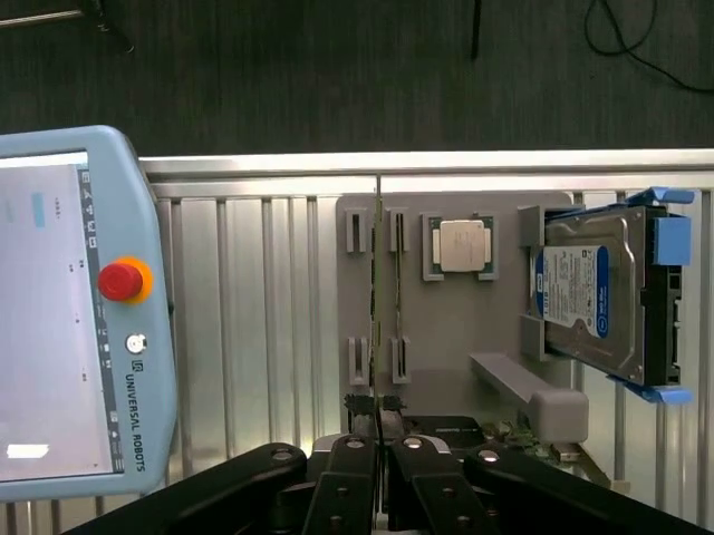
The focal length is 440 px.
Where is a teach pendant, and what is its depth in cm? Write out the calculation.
Position in the image: (67, 313)
Edge pixels: (88, 126), (88, 496)
Size in pixels = 496 − 126 = 370 px
Actual size ≈ 29.6 cm
Distance = focal length × actual size ÷ size in pixels = 440 × 29.6 ÷ 370 = 35.2 cm
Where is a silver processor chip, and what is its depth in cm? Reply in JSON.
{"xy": [460, 244], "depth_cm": 37.0}
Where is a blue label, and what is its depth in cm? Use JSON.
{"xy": [591, 294], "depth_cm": 28.7}
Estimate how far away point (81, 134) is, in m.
0.338
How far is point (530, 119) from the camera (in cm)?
124.7
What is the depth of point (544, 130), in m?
1.249
